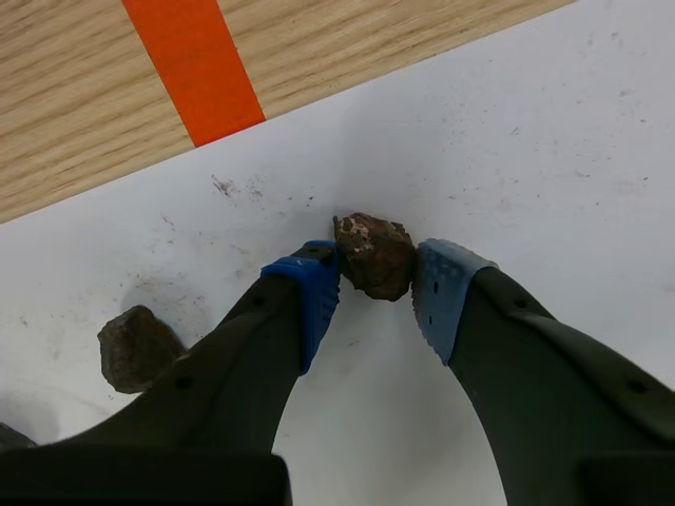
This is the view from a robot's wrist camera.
Is point (317, 50) nearer to the camera than point (598, 293), or the other way round?
A: point (598, 293) B: point (317, 50)

B

For my depth test, please say which of the small brown mineral at pixel (373, 255) and point (204, 358) is the farther object.
A: point (204, 358) B: the small brown mineral at pixel (373, 255)

B

Which of the two, point (413, 255) or the white paper at pixel (548, 138), is further from the camera?
A: the white paper at pixel (548, 138) B: point (413, 255)

B

what is distance of point (243, 34) to the camera
A: 10 cm B: 21 cm

A

